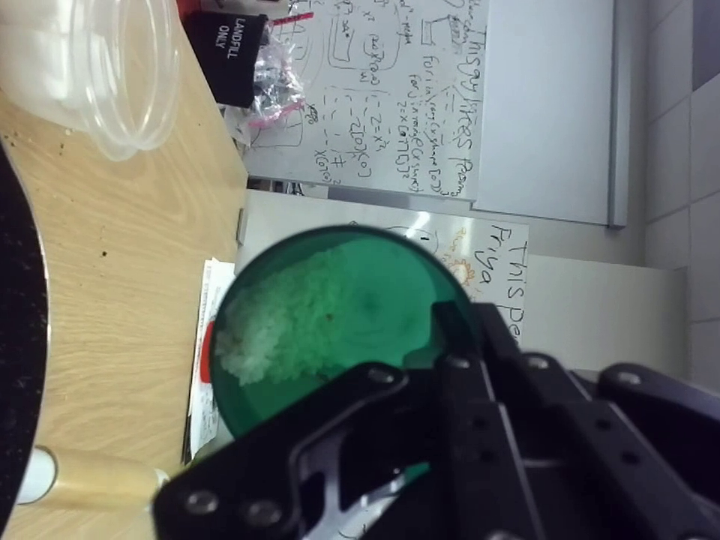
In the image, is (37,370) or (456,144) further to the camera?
(456,144)

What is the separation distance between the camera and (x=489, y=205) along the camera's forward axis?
13.754 feet

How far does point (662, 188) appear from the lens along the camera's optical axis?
4.027 m

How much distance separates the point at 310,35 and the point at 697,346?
329.0 centimetres

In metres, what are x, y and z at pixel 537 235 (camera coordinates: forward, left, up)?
(4.200, -1.360, 0.267)

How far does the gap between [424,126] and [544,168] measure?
297.9cm

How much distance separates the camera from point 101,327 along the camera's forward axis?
0.432 m

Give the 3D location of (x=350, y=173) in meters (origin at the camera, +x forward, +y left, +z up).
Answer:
(1.510, 0.025, 0.264)

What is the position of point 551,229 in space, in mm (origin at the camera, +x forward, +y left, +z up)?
(4210, -1474, 314)

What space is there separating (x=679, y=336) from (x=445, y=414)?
4329 mm

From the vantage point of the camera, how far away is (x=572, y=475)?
0.092 meters

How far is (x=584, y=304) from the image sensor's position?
3.798m

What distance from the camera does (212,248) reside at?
2.561ft

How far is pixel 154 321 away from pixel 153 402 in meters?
0.092

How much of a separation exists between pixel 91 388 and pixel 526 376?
0.395m

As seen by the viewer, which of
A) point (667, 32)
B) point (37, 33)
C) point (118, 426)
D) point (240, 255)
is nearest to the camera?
point (37, 33)

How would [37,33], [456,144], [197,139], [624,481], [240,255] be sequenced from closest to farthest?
1. [624,481]
2. [37,33]
3. [197,139]
4. [240,255]
5. [456,144]

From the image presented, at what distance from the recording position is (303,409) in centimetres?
10.8

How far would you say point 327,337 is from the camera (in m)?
0.167

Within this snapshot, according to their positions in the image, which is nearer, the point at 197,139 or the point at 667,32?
the point at 197,139

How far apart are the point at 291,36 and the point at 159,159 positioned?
115.8cm

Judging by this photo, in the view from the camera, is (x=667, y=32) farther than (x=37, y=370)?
Yes

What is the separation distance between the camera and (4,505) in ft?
0.597
